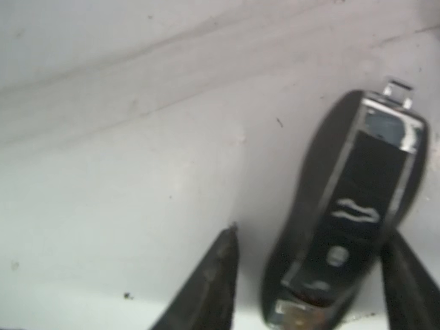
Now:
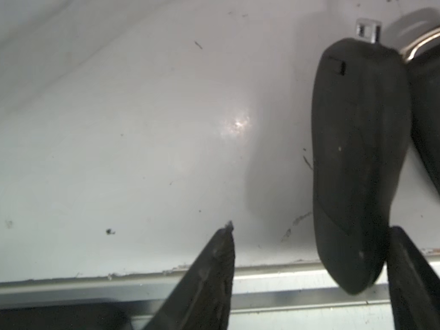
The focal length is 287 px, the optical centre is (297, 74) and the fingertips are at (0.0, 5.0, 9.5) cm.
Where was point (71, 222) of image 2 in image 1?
[86, 277]
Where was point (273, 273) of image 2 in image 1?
out of view
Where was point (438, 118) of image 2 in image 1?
out of view
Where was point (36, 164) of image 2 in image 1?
[63, 207]
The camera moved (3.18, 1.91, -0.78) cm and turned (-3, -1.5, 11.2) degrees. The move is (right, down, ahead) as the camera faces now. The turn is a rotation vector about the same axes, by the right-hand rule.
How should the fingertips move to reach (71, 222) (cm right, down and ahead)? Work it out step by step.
In image 1: (86, 277)
Lens distortion: small
Without the rotation = (86, 277) rotated by (3, 1.5, -11.2) degrees = (144, 286)
Disparity in x = 144 - 71 = 73 px
Pixels from centre = 144 - 297 = -153 px
Depth = (focal length × move right - pixels from centre × move ahead) / disparity = (287 × 3.18 - (-153) × (-0.78)) / 73 = (912.66 - 119.34) / 73 = 793.32 / 73 = 10.9 cm
Right of the camera ≈ -8.6 cm
Down from the camera ≈ 5.3 cm
Offset = (right, down, depth) - fingertips = (-8.6, 5.3, 10.9) - (0.0, 5.0, 9.5) = (-8.6, 0.3, 1.4) cm
Between the fingers? no
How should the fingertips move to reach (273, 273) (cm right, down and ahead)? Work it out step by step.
In image 1: out of view, so can't triangulate
Depth by eye ≈ 11.7 cm
Right of the camera ≈ -1.0 cm
Down from the camera ≈ 7.6 cm
Offset = (right, down, depth) - fingertips = (-1.0, 7.6, 11.7) - (0.0, 5.0, 9.5) = (-1.0, 2.6, 2.2) cm
Between the fingers? no
